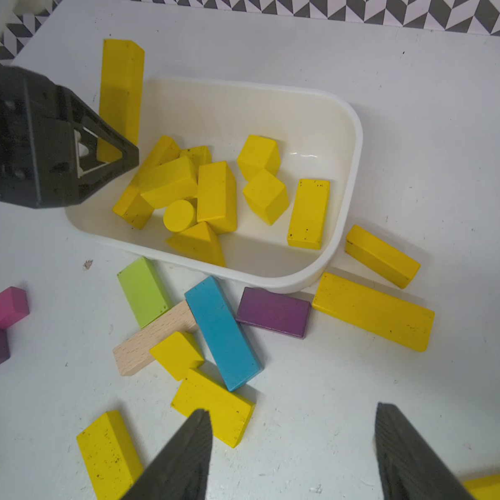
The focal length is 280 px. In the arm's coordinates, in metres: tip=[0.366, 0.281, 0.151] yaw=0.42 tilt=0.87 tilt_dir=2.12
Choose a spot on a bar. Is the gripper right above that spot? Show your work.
Bar: at (121, 86)
Going straight down, the gripper lands at: (304, 400)
Error right in the image ≈ -0.133 m
Error up in the image ≈ 0.213 m
Image right, in the arm's axes = (cos(yaw), sin(yaw)) = (cos(0.42), sin(0.42)) = (0.913, 0.408)
Image up, in the arm's axes = (-sin(yaw), cos(yaw)) = (-0.408, 0.913)
Move = error right × image right + error up × image up = -0.133 × (0.913, 0.408) + 0.213 × (-0.408, 0.913) = (-0.208, 0.140) m
Target = tip + move = (0.366, 0.281) + (-0.208, 0.140) = (0.158, 0.421) m
Distance to move = √((-0.208)² + 0.140²) = 0.251 m
Lined up (within 0.02 m)? 0.251 ≥ 0.02, so no
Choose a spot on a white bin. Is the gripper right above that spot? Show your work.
White bin: at (353, 142)
Going straight down, the gripper lands at: (304, 400)
Error right in the image ≈ 0.049 m
Error up in the image ≈ 0.182 m
Image right, in the arm's axes = (cos(yaw), sin(yaw)) = (cos(0.42), sin(0.42)) = (0.913, 0.408)
Image up, in the arm's axes = (-sin(yaw), cos(yaw)) = (-0.408, 0.913)
Move = error right × image right + error up × image up = 0.049 × (0.913, 0.408) + 0.182 × (-0.408, 0.913) = (-0.030, 0.186) m
Target = tip + move = (0.366, 0.281) + (-0.030, 0.186) = (0.336, 0.467) m
Distance to move = √((-0.030)² + 0.186²) = 0.188 m
Lined up (within 0.02 m)? 0.188 ≥ 0.02, so no
